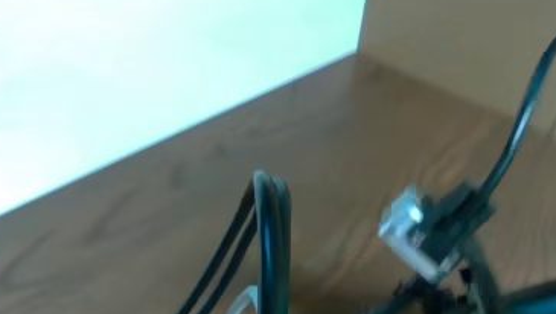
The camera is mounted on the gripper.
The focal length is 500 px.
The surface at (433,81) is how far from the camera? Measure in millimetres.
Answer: ~970 mm
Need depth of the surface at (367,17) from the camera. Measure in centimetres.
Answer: ~101.1 cm
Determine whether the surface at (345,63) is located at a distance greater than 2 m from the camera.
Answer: no
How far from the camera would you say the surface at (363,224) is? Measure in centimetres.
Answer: ~63.1 cm
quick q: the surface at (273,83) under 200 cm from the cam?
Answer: yes
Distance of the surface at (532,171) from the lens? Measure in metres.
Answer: ~0.766 m
